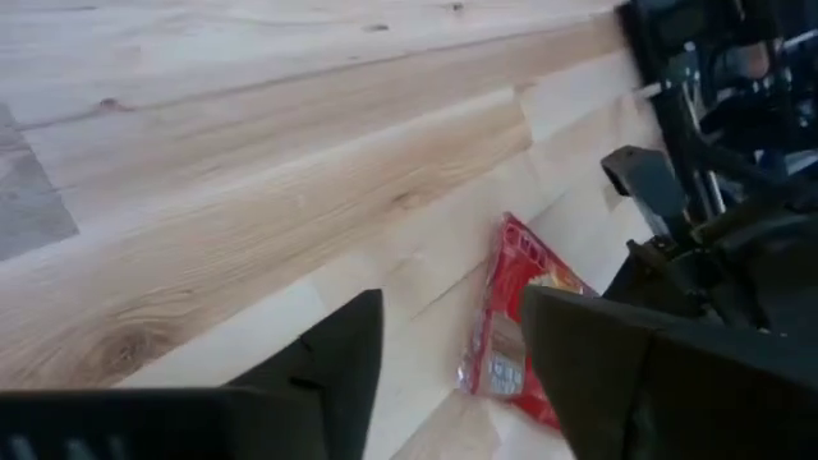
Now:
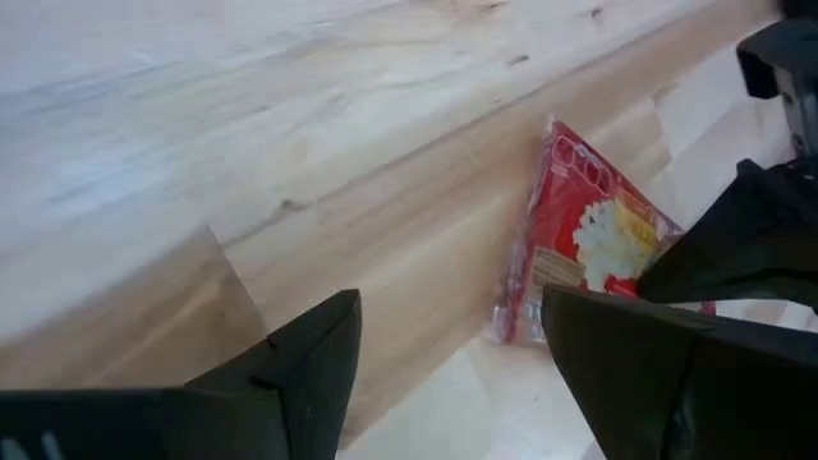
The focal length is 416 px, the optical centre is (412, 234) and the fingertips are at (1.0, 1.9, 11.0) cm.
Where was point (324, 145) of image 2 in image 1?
[159, 57]
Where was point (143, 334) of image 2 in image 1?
out of view
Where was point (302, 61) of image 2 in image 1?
out of view
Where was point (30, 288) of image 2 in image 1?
out of view
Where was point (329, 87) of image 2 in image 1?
[169, 5]
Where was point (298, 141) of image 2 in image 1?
[128, 47]
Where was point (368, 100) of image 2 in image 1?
[213, 27]
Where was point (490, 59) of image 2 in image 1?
[348, 20]
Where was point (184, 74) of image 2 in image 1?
out of view
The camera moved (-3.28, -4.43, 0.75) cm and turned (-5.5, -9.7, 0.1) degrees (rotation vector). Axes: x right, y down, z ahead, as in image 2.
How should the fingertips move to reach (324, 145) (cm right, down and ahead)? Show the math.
In image 1: (159, 57)
Lens distortion: small
Without the rotation = (159, 57) rotated by (5.5, 9.7, -0.1) degrees = (238, 25)
Parallax in y = 25 - 145 = -120 px
Pixels from centre = 25 - 234 = -209 px
Depth = (focal length × move down - pixels from centre × move ahead) / parallax = (416 × (-4.43) - (-209) × 0.75) / (-120) = (-1842.88 - (-156.75)) / (-120) = -1686.13 / (-120) = 14.1 cm
Right of the camera = (x - centre x) × depth / focal length = (324 - 412) × 14.1 / 416 = -3.0 cm
Down from the camera = (y - centre y) × depth / focal length = (145 - 234) × 14.1 / 416 = -3.0 cm
From the fingertips = (right, down, depth) - fingertips = (-3.0, -3.0, 14.1) - (1.0, 1.9, 11.0) = (-4.0, -4.9, 3.1) cm
Would the fingertips close on that exact spot? no
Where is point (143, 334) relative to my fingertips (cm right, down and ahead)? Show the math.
In image 1: out of view, so can't triangulate
Estimated depth ≈ 10.7 cm
Right of the camera = (x - centre x) × depth / focal length = (143 - 412) × 10.7 / 416 = -6.9 cm
Down from the camera = (y - centre y) × depth / focal length = (334 - 234) × 10.7 / 416 = 2.6 cm
From the fingertips = (right, down, depth) - fingertips = (-6.9, 2.6, 10.7) - (1.0, 1.9, 11.0) = (-7.9, 0.7, -0.3) cm
Would the fingertips close on that exact spot? no
